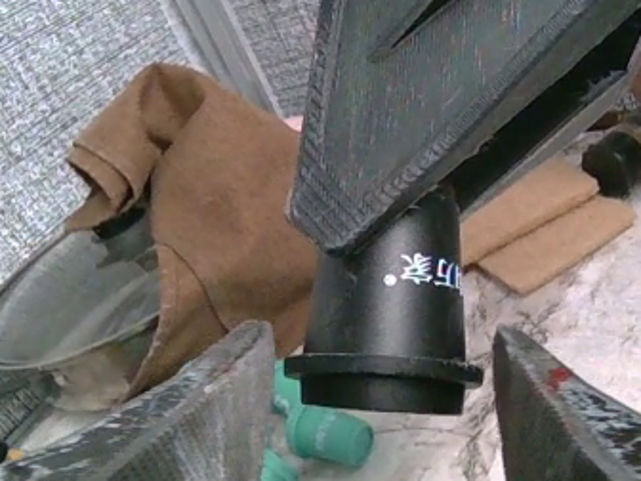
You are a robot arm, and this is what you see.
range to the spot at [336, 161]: 131 millimeters
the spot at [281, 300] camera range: 529 millimeters
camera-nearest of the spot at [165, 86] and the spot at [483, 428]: The spot at [483, 428]
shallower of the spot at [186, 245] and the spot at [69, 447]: The spot at [69, 447]
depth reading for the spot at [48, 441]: 576 millimeters
